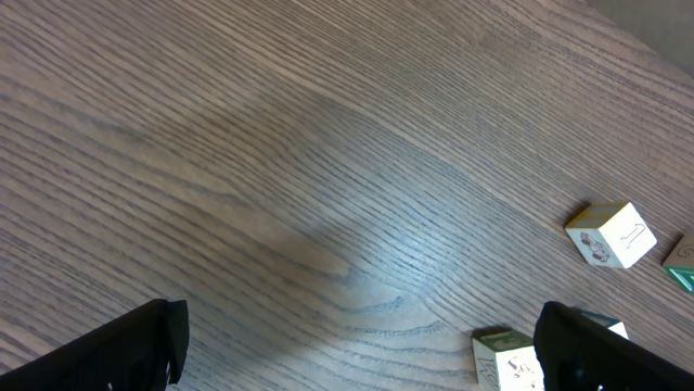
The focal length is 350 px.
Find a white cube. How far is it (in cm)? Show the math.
Pixel: (608, 231)
Opposite edges: (591, 206), (631, 264)
Span in pixels = √((631 - 591)² + (264 - 206)²) = 70 px
Physical span ≈ 4.3 cm
Distance = focal length × physical span / span in pixels = 350 × 4.3 / 70 = 21.5 cm
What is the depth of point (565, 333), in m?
0.081
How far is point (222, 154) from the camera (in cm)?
21.7
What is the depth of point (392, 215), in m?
0.228
